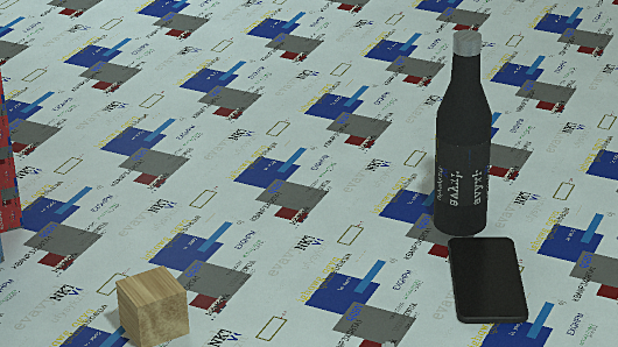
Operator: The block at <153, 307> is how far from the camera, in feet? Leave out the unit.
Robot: 4.3
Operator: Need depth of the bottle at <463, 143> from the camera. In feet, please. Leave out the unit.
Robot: 4.7
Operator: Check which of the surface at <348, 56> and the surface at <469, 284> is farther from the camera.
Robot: surface at <348, 56>
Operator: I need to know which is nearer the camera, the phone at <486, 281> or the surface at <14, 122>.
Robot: phone at <486, 281>
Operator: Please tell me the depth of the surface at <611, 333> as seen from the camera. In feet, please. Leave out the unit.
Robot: 4.4
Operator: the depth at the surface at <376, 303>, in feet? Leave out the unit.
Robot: 4.5
